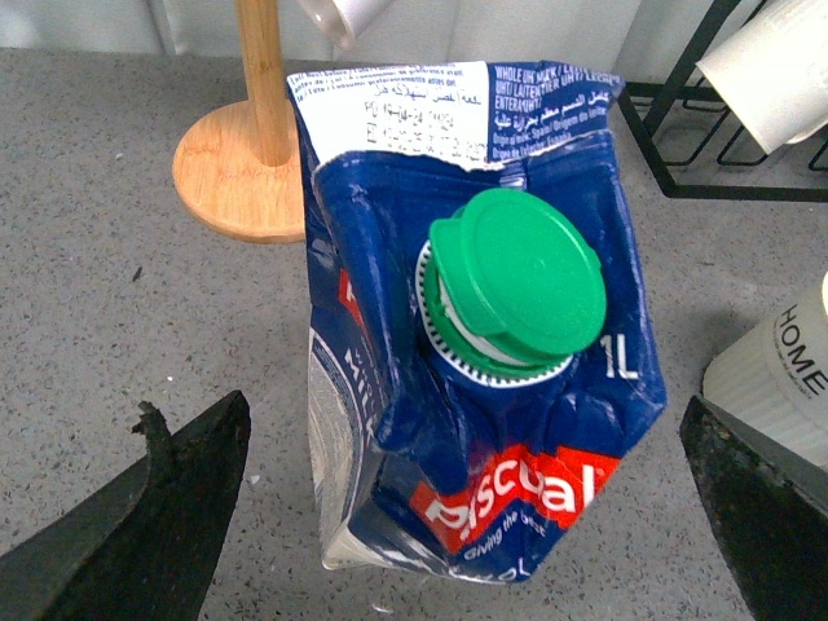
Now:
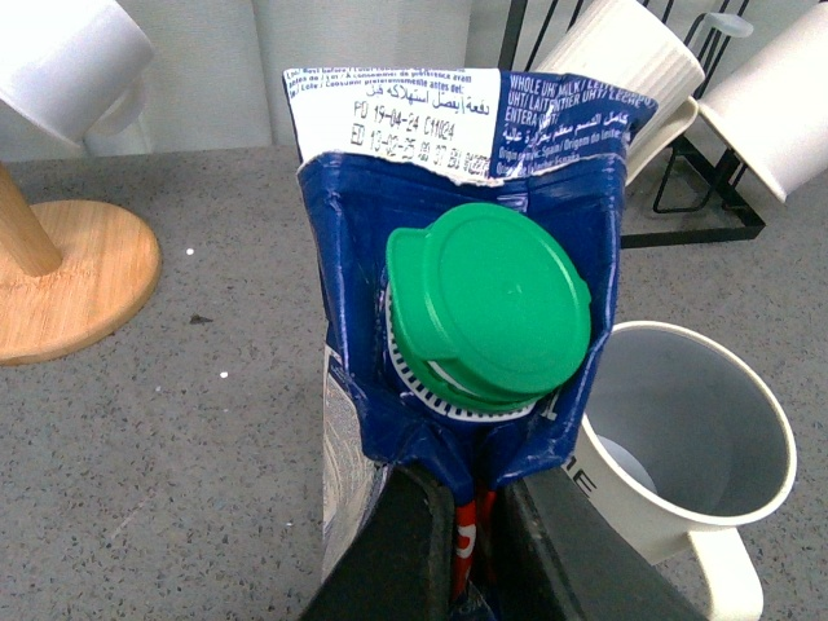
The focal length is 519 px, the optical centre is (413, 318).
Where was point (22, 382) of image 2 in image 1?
[274, 258]
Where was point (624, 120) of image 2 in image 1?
moved
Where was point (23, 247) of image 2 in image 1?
[272, 138]
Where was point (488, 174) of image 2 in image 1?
moved
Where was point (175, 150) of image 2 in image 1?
[358, 59]
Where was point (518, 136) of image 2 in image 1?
moved
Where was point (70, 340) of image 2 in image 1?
hidden
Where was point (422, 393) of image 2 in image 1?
moved
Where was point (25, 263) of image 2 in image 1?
[269, 151]
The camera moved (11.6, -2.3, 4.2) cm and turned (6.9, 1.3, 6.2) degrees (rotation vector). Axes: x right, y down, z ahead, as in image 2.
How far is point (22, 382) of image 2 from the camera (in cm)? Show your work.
Match in image 1: (274, 258)
Lens distortion: small
With the camera's turn undone = (274, 258) rotated by (-6.9, -1.3, -6.2) degrees = (260, 336)
Shift in x = 260 − 22 = 238 px
Pixels from centre = 260 − 413 = -153 px
Depth = (focal length × move right − pixels from centre × move ahead) ÷ shift = (519 × 11.6 − (-153) × 4.2) ÷ 238 = (6020.4 − (-642.6)) ÷ 238 = 6663 ÷ 238 = 28.0 cm
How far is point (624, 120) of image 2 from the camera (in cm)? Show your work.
Match in image 1: it moved, so can't triangulate
Depth ≈ 8.6 cm
